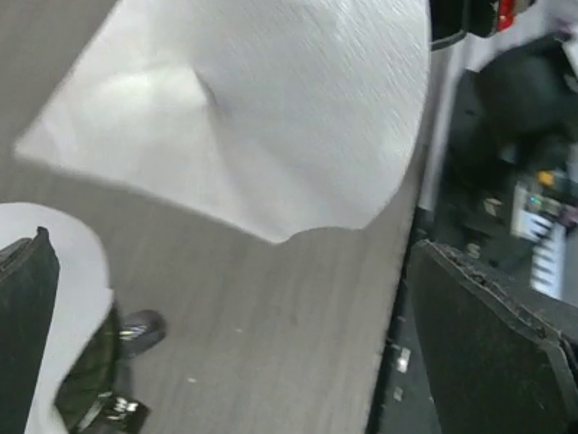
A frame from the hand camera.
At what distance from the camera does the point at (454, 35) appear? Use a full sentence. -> Seen from the camera, the point at (454, 35) lies at a depth of 195 mm.
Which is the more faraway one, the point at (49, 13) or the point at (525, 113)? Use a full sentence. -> From the camera's viewpoint, the farther of the point at (49, 13) and the point at (525, 113) is the point at (49, 13).
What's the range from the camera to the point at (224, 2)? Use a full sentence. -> The camera sees the point at (224, 2) at a depth of 147 mm.
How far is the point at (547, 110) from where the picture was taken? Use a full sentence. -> The distance from the camera to the point at (547, 110) is 433 mm.
